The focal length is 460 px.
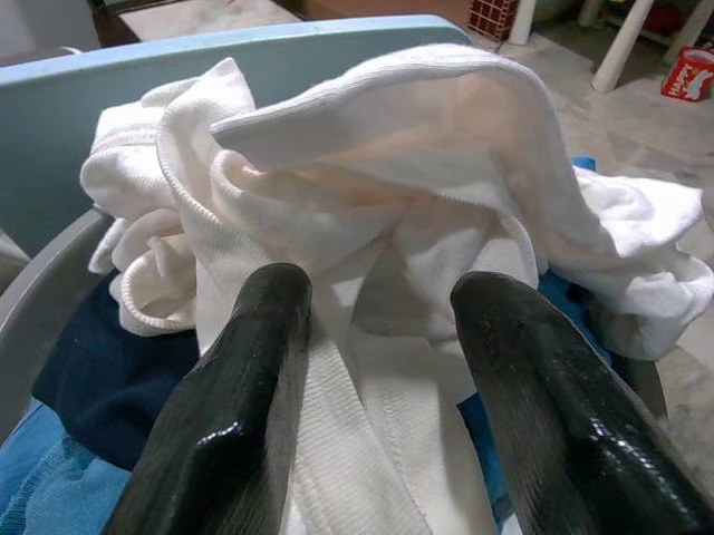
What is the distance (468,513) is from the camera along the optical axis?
113 mm

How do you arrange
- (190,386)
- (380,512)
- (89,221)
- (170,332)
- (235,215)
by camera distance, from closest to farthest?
(190,386) → (380,512) → (235,215) → (170,332) → (89,221)

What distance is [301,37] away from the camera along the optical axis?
29.5 centimetres

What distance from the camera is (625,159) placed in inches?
48.36

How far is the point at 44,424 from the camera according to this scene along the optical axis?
16.3cm

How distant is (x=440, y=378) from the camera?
131 millimetres

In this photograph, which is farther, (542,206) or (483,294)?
(542,206)

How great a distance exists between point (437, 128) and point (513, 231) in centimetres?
3.6

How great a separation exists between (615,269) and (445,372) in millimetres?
92

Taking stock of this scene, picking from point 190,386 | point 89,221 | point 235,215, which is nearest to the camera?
point 190,386

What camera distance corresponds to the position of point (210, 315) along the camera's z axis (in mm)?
121

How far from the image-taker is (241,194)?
0.347 ft

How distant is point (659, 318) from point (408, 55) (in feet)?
0.532

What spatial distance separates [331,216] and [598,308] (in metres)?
0.148

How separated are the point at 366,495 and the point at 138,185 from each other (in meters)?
0.121

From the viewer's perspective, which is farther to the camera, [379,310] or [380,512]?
[379,310]

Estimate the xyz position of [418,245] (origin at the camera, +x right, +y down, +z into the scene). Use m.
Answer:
(0.017, -0.006, 0.125)

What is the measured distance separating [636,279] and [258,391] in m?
0.173

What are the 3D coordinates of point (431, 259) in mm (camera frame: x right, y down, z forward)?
(20, -2, 126)

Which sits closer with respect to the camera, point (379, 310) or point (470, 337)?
point (470, 337)

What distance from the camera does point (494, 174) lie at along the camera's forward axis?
11.6 centimetres

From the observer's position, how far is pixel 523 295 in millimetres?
85

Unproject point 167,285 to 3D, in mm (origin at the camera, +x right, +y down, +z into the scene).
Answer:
(-60, 6, 143)
